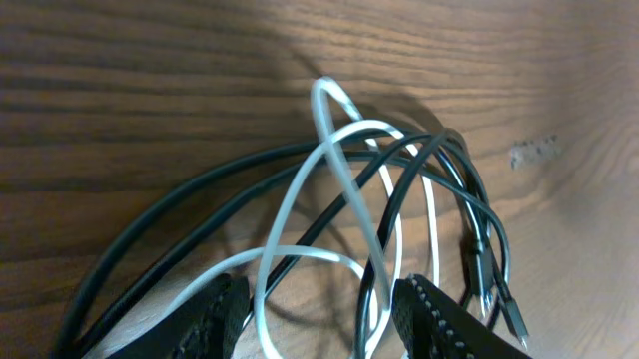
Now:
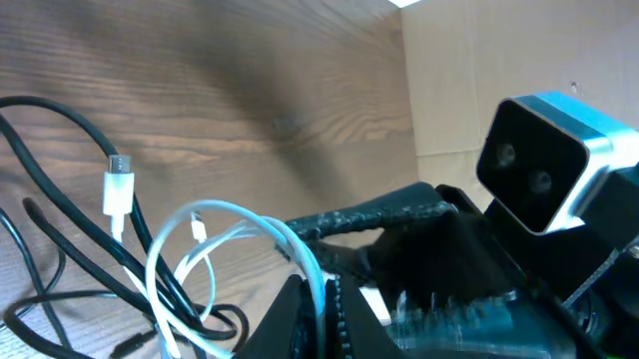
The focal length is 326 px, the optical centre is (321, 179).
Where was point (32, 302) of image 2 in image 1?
out of view
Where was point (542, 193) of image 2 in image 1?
moved
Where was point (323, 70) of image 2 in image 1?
[591, 41]
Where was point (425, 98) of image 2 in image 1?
out of view
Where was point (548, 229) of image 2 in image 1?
out of view
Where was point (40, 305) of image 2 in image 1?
out of view
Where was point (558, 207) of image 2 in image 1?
out of view
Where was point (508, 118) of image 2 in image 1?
moved
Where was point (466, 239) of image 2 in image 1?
moved
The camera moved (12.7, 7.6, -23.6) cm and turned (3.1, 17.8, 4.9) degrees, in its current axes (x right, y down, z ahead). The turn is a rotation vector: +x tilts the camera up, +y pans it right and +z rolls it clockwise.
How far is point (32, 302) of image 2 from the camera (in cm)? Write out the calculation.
Same point in image 1: out of view, so can't triangulate
Depth by eye ~ 26.2 cm
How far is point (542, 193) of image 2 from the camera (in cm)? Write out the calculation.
Same point in image 1: it moved, so can't triangulate
Depth by eye ~ 11.4 cm
